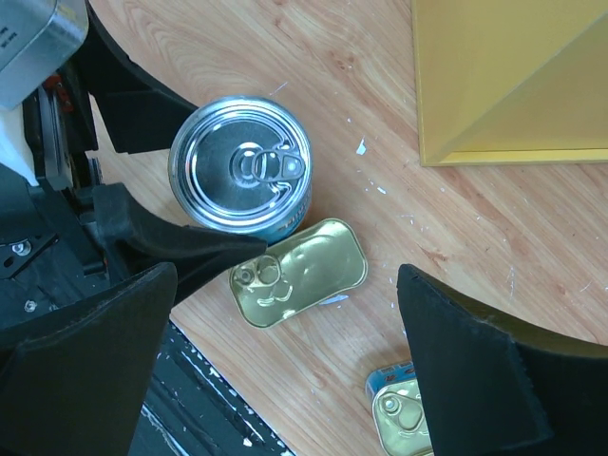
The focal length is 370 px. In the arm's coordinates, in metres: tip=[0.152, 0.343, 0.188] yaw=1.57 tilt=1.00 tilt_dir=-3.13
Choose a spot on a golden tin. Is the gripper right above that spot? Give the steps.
Golden tin: at (319, 263)
Spot straight below the gripper: (294, 274)
Gap right in the image ≈ 0.018 m
Gap up in the image ≈ 0.008 m
Image right, in the arm's axes = (cos(yaw), sin(yaw)) = (cos(1.57), sin(1.57)) = (0.001, 1.000)
Image up, in the arm's axes = (-sin(yaw), cos(yaw)) = (-1.000, 0.001)
Move = gap right × image right + gap up × image up = 0.018 × (0.001, 1.000) + 0.008 × (-1.000, 0.001) = (-0.008, 0.018) m
New position = tip + move = (0.152, 0.343) + (-0.008, 0.018) = (0.144, 0.361) m
Distance to move = √((-0.008)² + 0.018²) = 0.01970 m
Lined up (within 0.02 m)? 0.01970 < 0.02, so yes
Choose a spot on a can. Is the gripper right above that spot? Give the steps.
Can: at (241, 152)
Spot straight below the gripper: (294, 274)
Gap right in the image ≈ -0.031 m
Gap up in the image ≈ 0.072 m
Image right, in the arm's axes = (cos(yaw), sin(yaw)) = (cos(1.57), sin(1.57)) = (0.001, 1.000)
Image up, in the arm's axes = (-sin(yaw), cos(yaw)) = (-1.000, 0.001)
Move = gap right × image right + gap up × image up = -0.031 × (0.001, 1.000) + 0.072 × (-1.000, 0.001) = (-0.072, -0.031) m
New position = tip + move = (0.152, 0.343) + (-0.072, -0.031) = (0.080, 0.312) m
Distance to move = √((-0.072)² + (-0.031)²) = 0.078 m
Lined up (within 0.02 m)? 0.078 ≥ 0.02, so no
